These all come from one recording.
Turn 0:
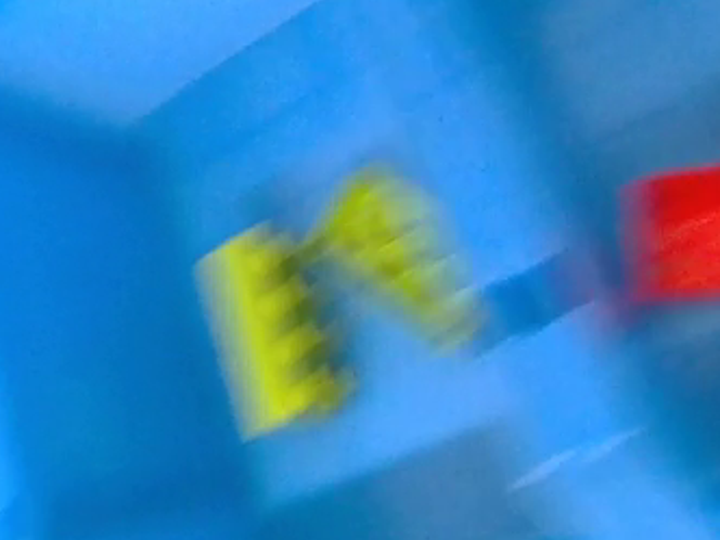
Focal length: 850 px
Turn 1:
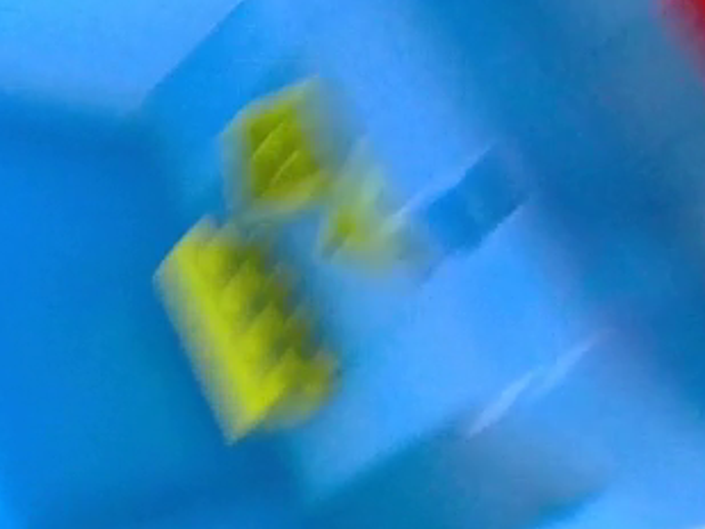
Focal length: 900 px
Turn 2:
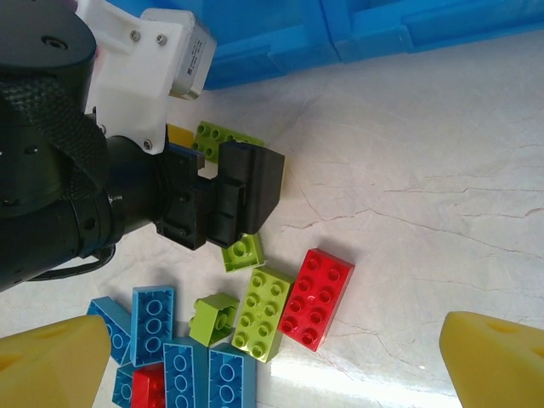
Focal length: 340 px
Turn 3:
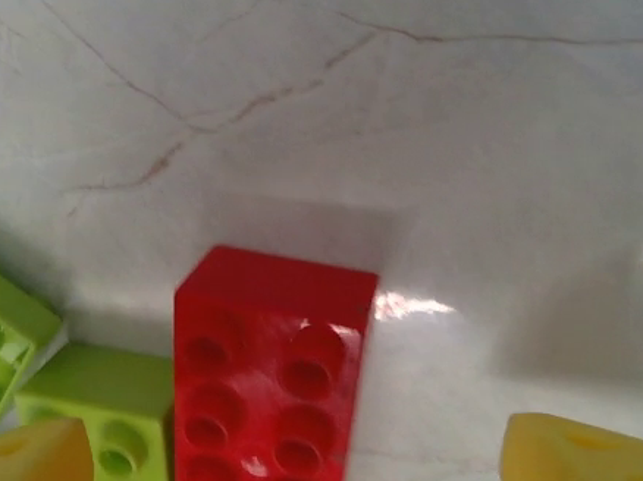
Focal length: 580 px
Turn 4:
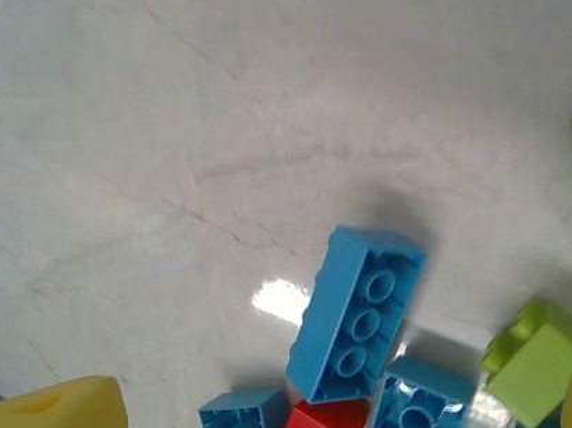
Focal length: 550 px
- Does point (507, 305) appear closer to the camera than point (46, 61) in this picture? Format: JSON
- {"result": true}
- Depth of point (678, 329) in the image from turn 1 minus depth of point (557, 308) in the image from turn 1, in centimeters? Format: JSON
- {"result_cm": 3.9}
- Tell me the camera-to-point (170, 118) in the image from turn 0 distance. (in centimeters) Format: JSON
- {"result_cm": 34.6}
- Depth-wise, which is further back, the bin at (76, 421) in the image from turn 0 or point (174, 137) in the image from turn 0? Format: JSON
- {"result": "point (174, 137) in the image from turn 0"}
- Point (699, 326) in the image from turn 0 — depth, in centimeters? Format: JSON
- {"result_cm": 25.2}
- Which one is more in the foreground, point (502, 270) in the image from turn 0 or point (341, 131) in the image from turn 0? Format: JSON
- {"result": "point (502, 270) in the image from turn 0"}
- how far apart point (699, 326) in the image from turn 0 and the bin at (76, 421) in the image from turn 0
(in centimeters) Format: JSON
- {"result_cm": 18.7}
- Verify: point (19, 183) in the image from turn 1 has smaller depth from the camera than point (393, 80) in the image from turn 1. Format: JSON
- {"result": false}
